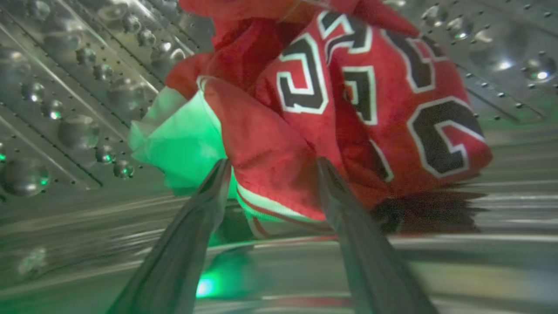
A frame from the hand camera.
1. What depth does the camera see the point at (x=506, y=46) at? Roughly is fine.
21 cm.
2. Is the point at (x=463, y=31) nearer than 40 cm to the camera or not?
Yes.
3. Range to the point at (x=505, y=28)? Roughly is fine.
21 cm.
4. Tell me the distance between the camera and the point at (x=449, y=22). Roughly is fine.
23 cm.
